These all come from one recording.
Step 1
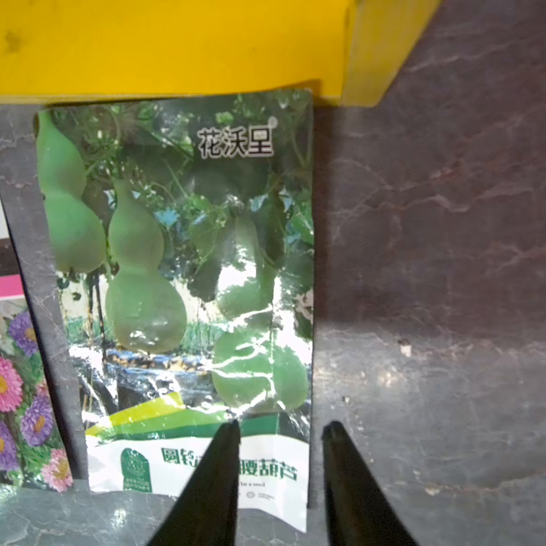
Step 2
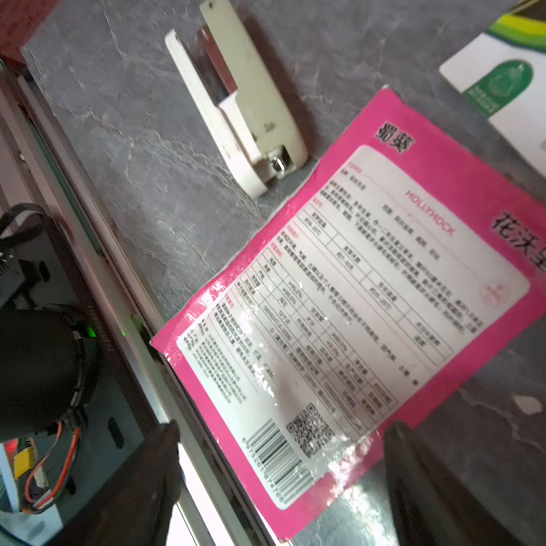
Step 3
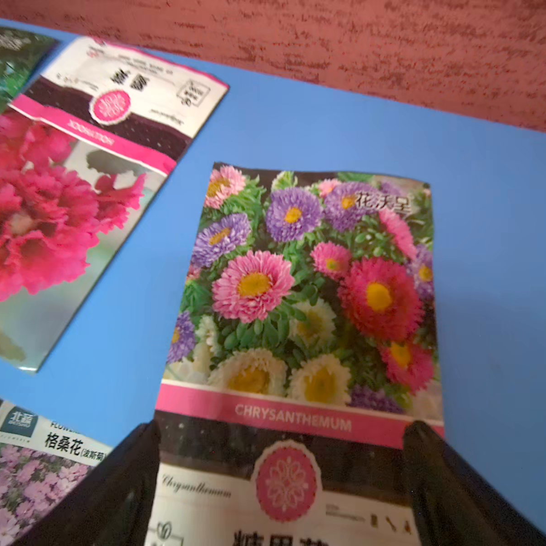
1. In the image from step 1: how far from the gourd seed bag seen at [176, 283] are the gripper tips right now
about 7.2 cm
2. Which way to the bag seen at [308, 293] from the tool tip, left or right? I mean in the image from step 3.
right
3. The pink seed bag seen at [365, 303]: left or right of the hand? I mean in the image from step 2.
right
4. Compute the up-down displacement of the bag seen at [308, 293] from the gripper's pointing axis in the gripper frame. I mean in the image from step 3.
1.8 cm up
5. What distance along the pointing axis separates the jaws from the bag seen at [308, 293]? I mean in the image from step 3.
about 5.4 cm
